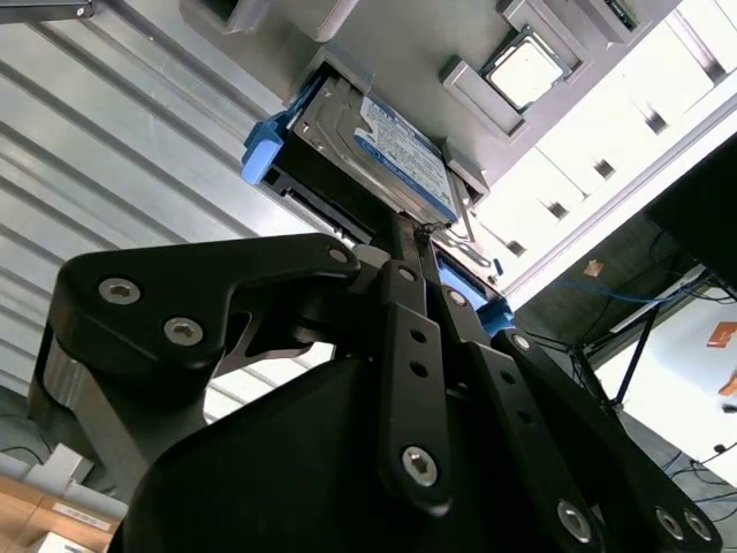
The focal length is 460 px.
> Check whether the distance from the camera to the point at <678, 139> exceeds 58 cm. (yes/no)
no
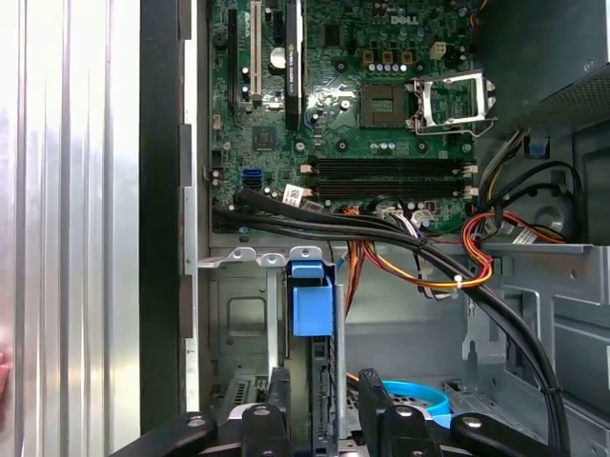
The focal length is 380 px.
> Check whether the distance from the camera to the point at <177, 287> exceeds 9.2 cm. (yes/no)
yes
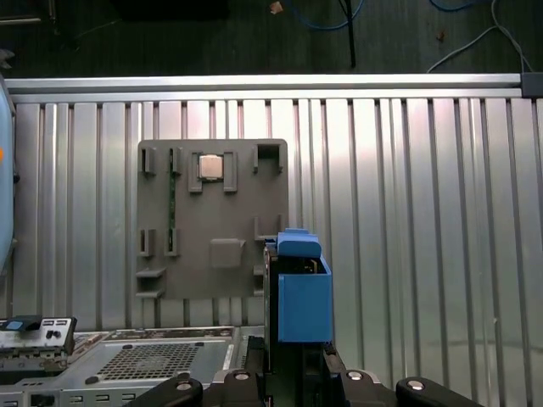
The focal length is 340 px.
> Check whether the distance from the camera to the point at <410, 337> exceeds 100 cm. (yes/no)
no
